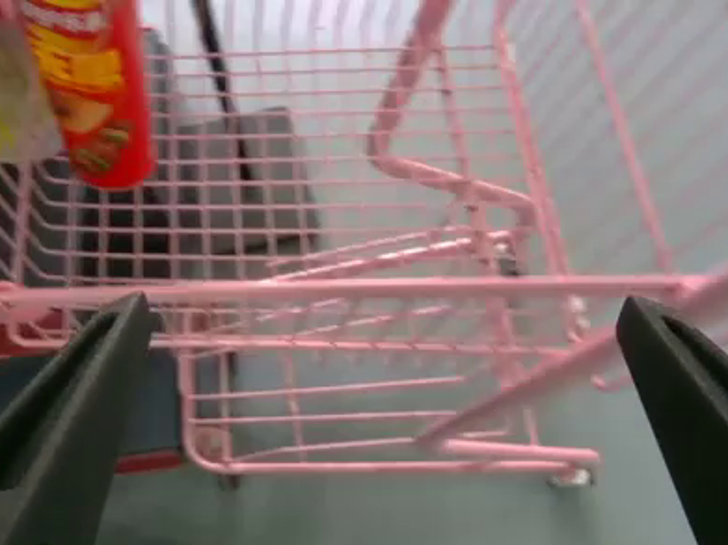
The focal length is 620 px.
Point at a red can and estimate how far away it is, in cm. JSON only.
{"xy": [82, 30], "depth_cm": 33.7}
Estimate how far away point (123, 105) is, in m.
0.399
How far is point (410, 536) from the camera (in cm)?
96.3
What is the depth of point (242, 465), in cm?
91.0
